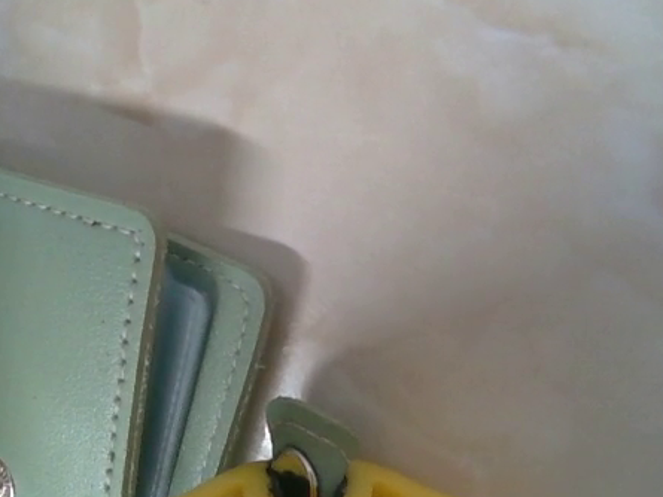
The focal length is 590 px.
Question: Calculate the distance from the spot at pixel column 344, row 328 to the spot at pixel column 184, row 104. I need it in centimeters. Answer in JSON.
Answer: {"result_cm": 4.3}

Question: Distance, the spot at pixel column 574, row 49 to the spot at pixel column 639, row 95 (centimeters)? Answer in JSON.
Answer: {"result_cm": 1.0}

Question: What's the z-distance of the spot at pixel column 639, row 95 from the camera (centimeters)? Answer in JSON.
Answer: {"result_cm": 7.2}

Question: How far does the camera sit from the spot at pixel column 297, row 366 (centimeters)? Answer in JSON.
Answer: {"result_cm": 9.2}

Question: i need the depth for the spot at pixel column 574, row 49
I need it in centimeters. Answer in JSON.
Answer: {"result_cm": 7.4}

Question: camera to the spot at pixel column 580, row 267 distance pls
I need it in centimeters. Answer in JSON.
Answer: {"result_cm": 7.7}

